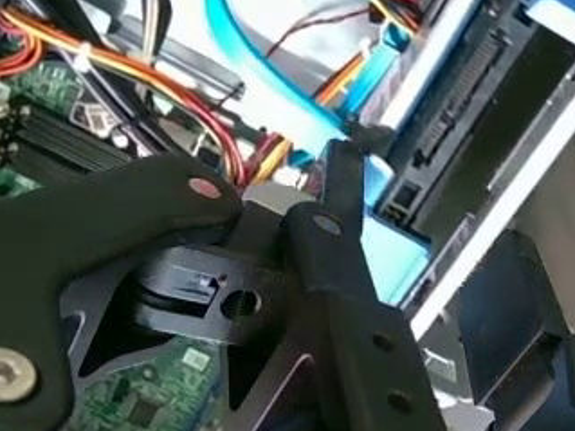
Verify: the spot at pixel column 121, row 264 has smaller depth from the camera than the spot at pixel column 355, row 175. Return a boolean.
True
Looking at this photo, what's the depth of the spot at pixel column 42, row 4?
The camera is 24 cm from the spot at pixel column 42, row 4.
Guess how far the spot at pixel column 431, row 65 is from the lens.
It's 18 cm away.
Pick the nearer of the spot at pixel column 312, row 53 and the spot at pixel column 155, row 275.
The spot at pixel column 155, row 275.
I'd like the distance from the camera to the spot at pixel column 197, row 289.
It's roughly 11 cm from the lens.
